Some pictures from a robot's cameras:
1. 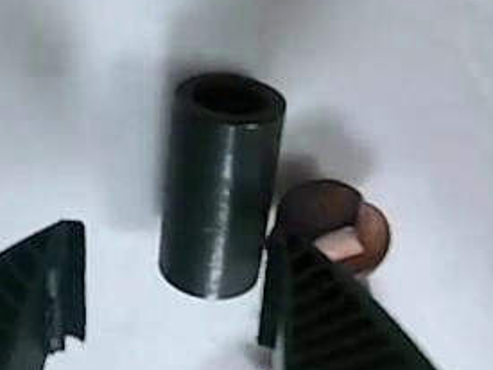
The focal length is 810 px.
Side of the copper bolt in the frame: right.
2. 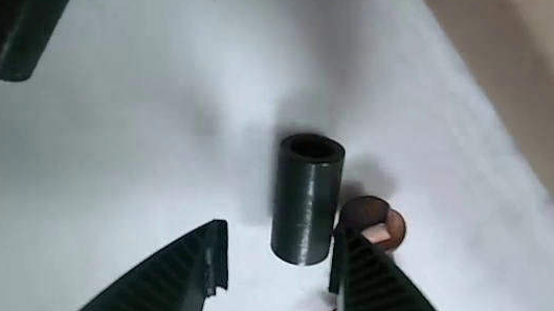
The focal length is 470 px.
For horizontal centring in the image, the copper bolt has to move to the left.
